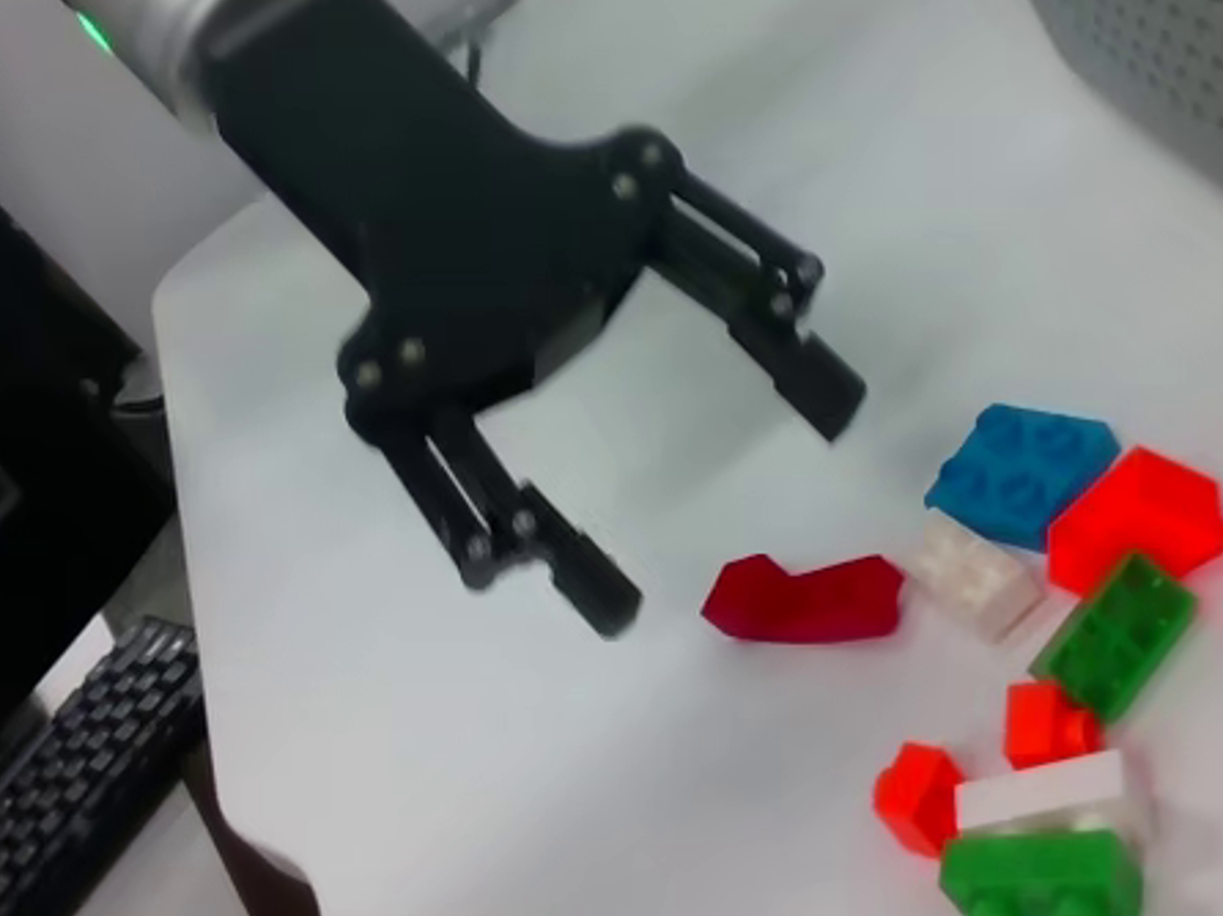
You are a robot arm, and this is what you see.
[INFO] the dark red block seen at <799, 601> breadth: 1.8 centimeters
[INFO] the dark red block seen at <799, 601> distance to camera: 38.8 centimeters
